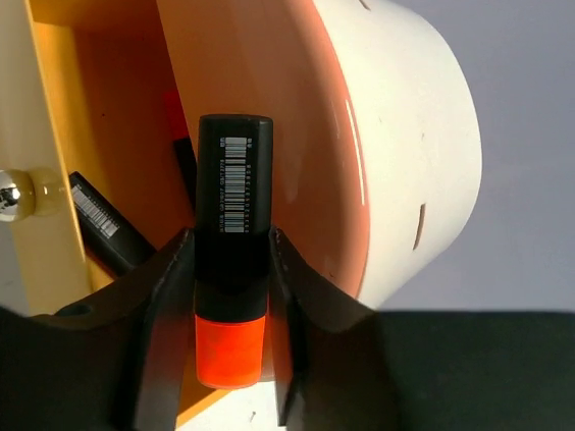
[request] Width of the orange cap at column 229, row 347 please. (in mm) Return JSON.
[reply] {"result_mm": 23}
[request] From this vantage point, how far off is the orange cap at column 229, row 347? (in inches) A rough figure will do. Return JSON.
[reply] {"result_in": 5}
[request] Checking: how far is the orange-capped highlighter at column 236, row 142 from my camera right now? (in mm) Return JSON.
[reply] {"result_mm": 129}
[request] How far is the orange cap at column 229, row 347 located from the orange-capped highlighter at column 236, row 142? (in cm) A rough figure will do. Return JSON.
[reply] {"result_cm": 7}
